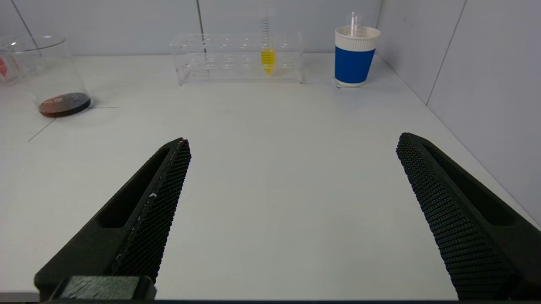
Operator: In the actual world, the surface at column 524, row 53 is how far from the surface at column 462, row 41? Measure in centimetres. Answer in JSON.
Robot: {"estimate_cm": 10.0}
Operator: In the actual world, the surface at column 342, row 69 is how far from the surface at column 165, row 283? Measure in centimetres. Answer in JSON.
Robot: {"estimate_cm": 42.6}
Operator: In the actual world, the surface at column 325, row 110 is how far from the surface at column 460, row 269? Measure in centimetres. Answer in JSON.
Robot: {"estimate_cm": 36.9}
